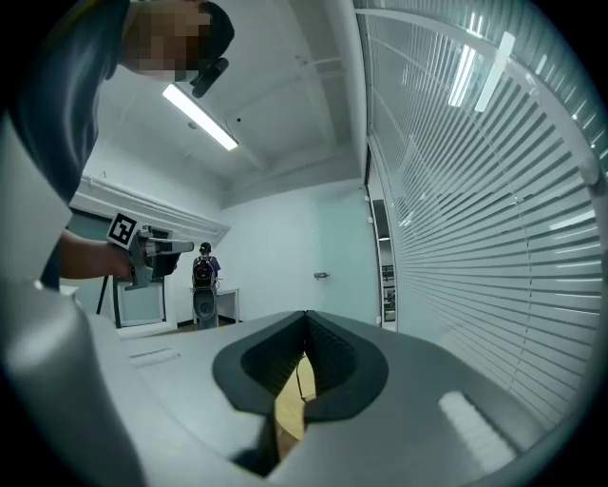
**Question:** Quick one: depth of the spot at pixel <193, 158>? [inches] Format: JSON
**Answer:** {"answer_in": 90.5}

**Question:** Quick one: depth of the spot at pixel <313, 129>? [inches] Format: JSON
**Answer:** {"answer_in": 83.1}

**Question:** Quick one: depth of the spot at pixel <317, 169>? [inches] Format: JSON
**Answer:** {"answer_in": 92.9}

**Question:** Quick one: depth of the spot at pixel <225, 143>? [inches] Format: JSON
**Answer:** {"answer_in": 61.2}

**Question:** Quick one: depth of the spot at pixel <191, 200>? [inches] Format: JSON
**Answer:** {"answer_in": 95.5}

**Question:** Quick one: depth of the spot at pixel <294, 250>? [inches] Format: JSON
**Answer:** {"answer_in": 88.8}

